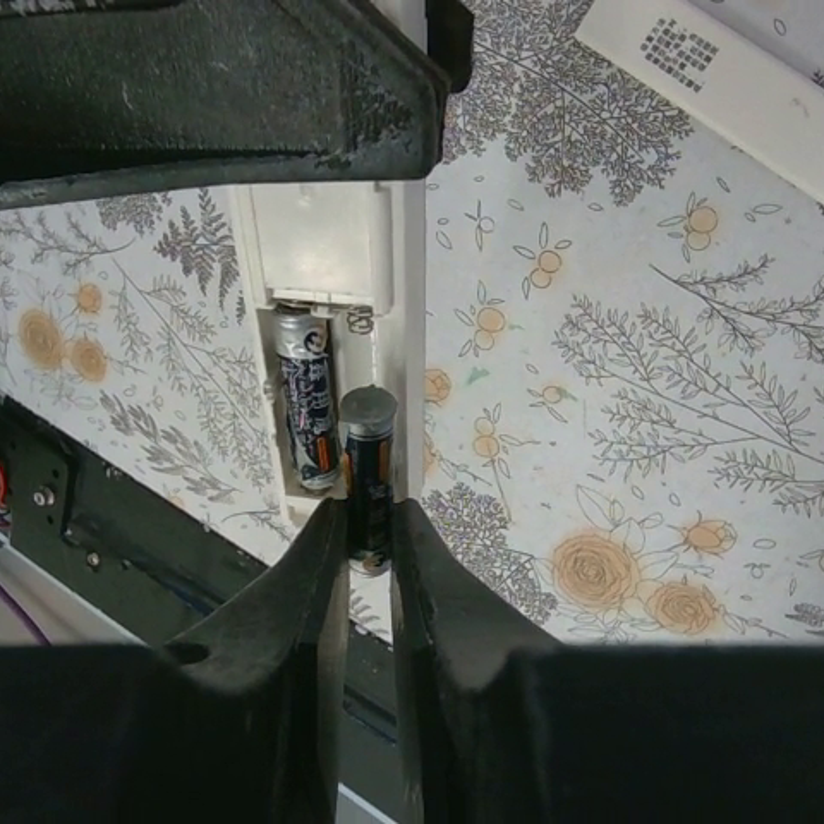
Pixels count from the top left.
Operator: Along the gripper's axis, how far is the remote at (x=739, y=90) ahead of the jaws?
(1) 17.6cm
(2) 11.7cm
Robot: (1) 17.6cm
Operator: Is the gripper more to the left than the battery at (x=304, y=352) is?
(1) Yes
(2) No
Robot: (2) No
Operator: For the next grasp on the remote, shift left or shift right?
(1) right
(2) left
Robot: (1) right
